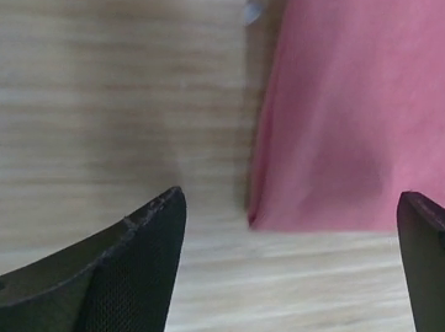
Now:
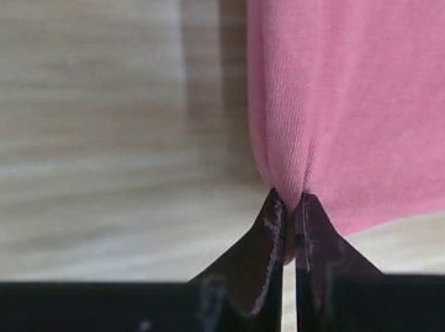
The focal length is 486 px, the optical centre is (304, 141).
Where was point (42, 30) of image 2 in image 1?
[96, 134]
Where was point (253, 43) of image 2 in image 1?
[278, 144]
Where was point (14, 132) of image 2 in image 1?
[66, 216]
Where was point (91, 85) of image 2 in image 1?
[134, 178]
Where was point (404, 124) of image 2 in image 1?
hidden
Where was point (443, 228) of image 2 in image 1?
out of view
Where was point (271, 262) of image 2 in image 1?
on the gripper
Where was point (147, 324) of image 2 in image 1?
on the gripper
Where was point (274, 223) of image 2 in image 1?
on the gripper
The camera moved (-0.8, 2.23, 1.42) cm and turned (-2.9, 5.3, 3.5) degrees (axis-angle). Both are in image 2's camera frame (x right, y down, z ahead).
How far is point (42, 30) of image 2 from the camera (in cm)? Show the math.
Same point in image 1: (96, 134)
Lens distortion: small
With the camera's turn undone = (96, 134) rotated by (2.9, -5.3, -3.5) degrees = (39, 123)
Parallax in y = 123 - 30 = 93 px
Pixels from centre = 123 - 141 = -18 px
Depth = (focal length * move down - pixels from centre * move ahead) / parallax = (486 * 2.23 - (-18) * 1.42) / 93 = (1083.78 - (-25.56)) / 93 = 1109.34 / 93 = 11.9 cm
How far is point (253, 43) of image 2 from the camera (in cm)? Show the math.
Same point in image 1: (278, 144)
Lens distortion: small
With the camera's turn undone = (278, 144) rotated by (2.9, -5.3, -3.5) degrees = (232, 122)
Parallax in y = 122 - 43 = 79 px
Pixels from centre = 122 - 141 = -19 px
Depth = (focal length * move down - pixels from centre * move ahead) / parallax = (486 * 2.23 - (-19) * 1.42) / 79 = (1083.78 - (-26.98)) / 79 = 1110.76 / 79 = 14.1 cm
